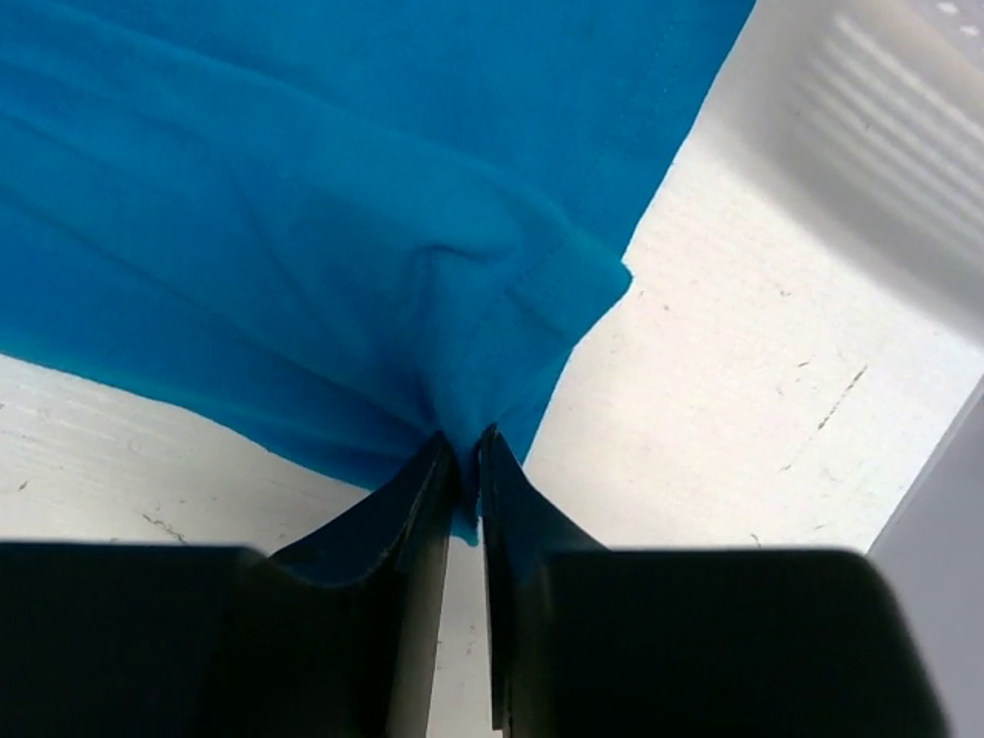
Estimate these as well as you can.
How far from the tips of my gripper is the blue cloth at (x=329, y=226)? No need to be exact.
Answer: ~6 cm.
